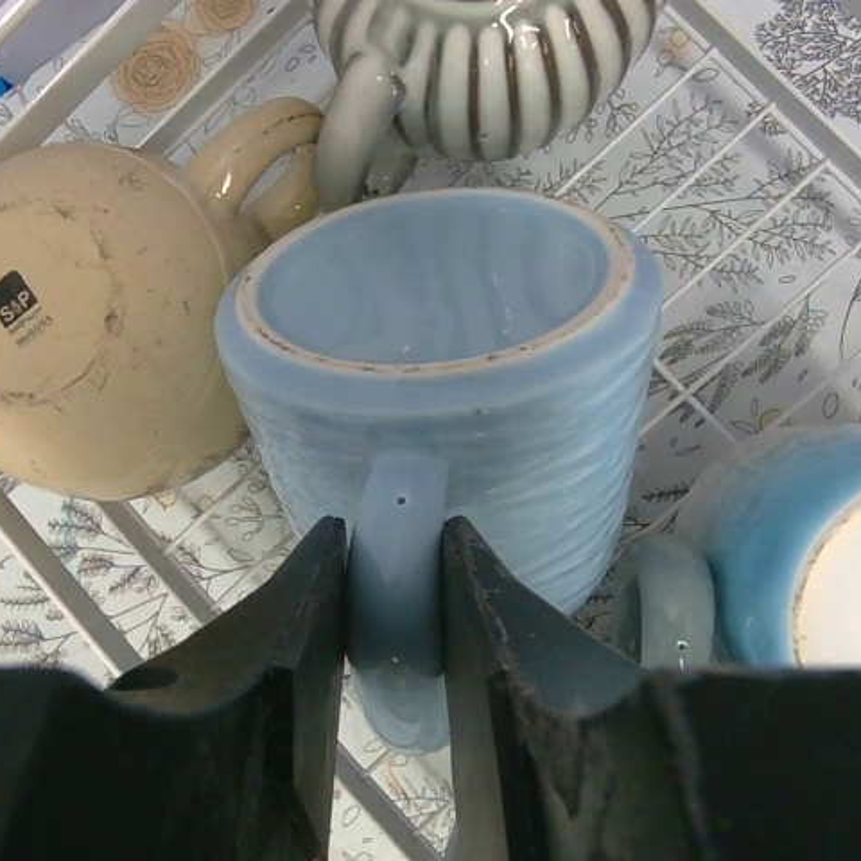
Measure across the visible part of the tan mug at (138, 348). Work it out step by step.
Real size ~ 9.2 cm
Edges: (97, 144), (167, 489)
Apparent size = sqrt((167 - 97)**2 + (489 - 144)**2) = 352 px
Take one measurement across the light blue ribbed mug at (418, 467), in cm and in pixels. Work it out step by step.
Real size ~ 8.3 cm
Edges: (290, 520), (647, 373)
Apparent size = sqrt((647 - 290)**2 + (520 - 373)**2) = 386 px
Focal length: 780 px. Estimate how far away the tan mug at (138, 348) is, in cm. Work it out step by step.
Distance from the camera = focal length * real size / apparent size = 780 * 9.2 / 352 = 20.4 cm
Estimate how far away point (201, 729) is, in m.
0.042
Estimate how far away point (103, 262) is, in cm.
18.6
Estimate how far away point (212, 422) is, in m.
0.207
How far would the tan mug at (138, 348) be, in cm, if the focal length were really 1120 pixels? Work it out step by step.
Distance from the camera = focal length * real size / apparent size = 1120 * 9.2 / 352 = 29.3 cm
